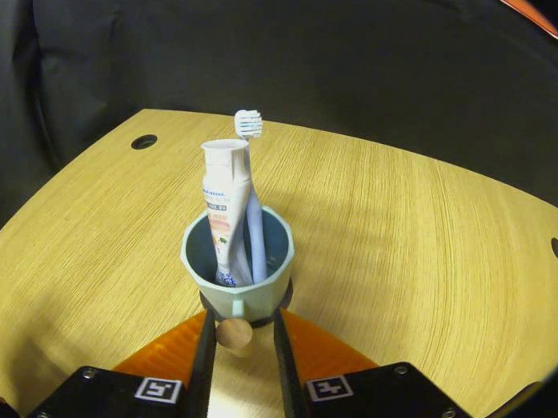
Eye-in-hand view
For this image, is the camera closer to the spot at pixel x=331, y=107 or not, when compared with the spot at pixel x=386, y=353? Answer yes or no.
No.

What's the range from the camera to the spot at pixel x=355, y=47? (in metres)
About 0.281 metres.

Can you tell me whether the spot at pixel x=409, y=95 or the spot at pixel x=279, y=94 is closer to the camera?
The spot at pixel x=409, y=95.

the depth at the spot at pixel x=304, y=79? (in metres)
About 0.357 metres.

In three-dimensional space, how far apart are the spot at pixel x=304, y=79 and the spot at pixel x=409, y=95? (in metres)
About 0.158 metres.

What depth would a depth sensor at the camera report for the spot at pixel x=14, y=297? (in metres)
About 0.184 metres.

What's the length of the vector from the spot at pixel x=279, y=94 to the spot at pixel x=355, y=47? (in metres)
About 0.159 metres.

